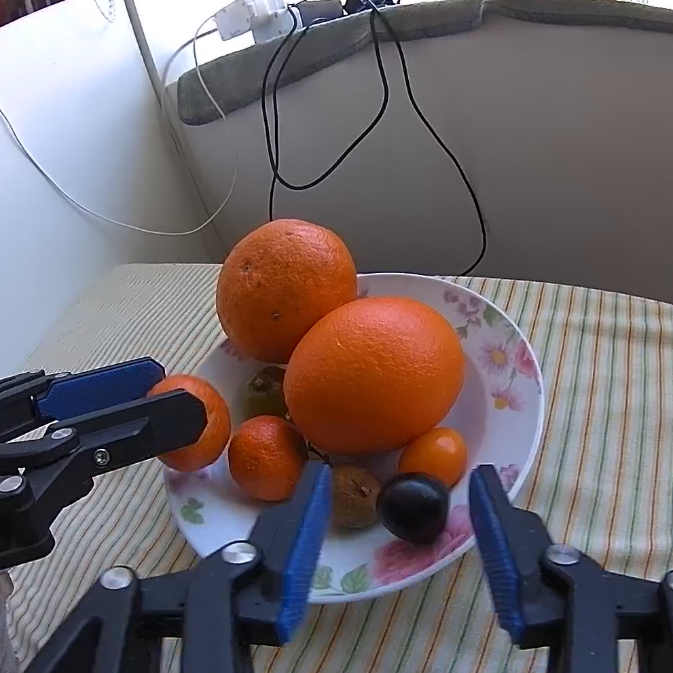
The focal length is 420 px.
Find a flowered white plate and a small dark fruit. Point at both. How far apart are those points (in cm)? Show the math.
Flowered white plate: pixel (496, 413), depth ≈ 16.7 cm
Small dark fruit: pixel (413, 502), depth ≈ 12.6 cm
Offset across the image ≈ 4.3 cm
Depth offset = 16.7 - 12.6 = 4.1 cm
Straight-line distance = √(offset across the image² + depth offset²) = √(4.3² + 4.1²) = 5.9 cm
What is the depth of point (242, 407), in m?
0.206
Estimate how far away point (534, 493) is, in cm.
16.2
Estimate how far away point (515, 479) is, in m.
0.134
